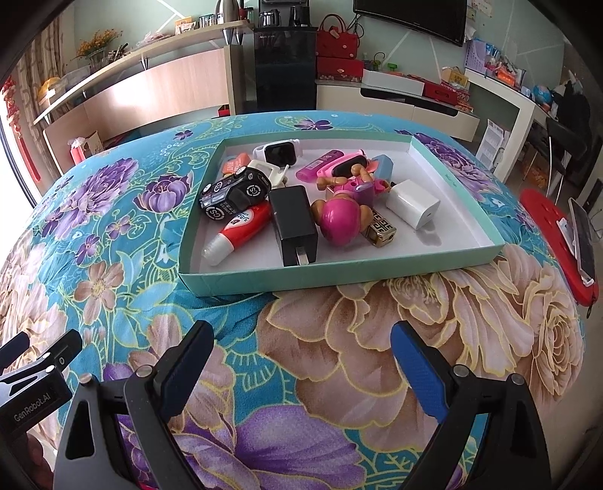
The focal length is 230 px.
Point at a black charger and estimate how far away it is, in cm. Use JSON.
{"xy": [292, 211], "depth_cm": 16.6}
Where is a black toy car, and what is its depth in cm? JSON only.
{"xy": [239, 191], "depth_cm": 17.9}
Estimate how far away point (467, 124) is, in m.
1.194
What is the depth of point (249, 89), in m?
1.218
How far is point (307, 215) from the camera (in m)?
0.163
